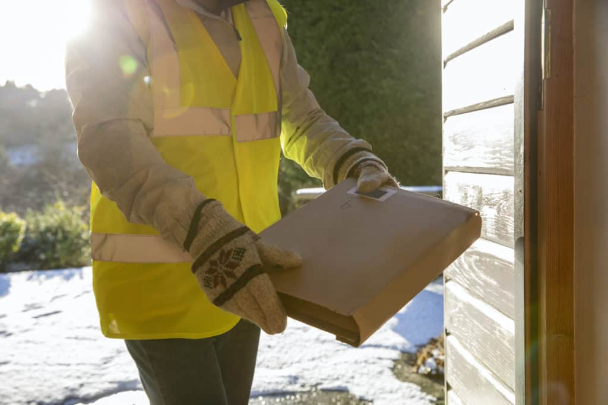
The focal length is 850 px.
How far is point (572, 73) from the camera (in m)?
1.45
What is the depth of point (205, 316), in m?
1.56
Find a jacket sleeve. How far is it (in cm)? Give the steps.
Location: (313, 127)
Edge pixels: (283, 30), (342, 179)
Size in the image = sqrt((342 - 283)^2 + (179 - 30)^2) = 160 px
Actual size: about 33.2 cm
Distance = focal length * actual size / size in the image = 850 * 33.2 / 160 = 176.4 cm
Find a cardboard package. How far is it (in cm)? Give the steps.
Location: (366, 255)
Edge pixels: (277, 290), (478, 213)
Size in the image = sqrt((478 - 277)^2 + (290 - 213)^2) = 215 px
Actual size: about 34.6 cm
Distance = focal length * actual size / size in the image = 850 * 34.6 / 215 = 136.8 cm
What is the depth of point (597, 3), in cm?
144.2
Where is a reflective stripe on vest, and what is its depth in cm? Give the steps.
Location: (134, 249)
Edge pixels: (91, 245), (189, 255)
Size in the image = sqrt((189 - 91)^2 + (255 - 245)^2) = 99 px
Actual size: about 17.9 cm
Distance = focal length * actual size / size in the image = 850 * 17.9 / 99 = 153.7 cm
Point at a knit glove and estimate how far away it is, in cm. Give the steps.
Location: (237, 267)
Edge pixels: (196, 210), (283, 329)
Size in the image = sqrt((283 - 196)^2 + (329 - 210)^2) = 147 px
Actual size: about 23.0 cm
Distance = focal length * actual size / size in the image = 850 * 23.0 / 147 = 133.0 cm
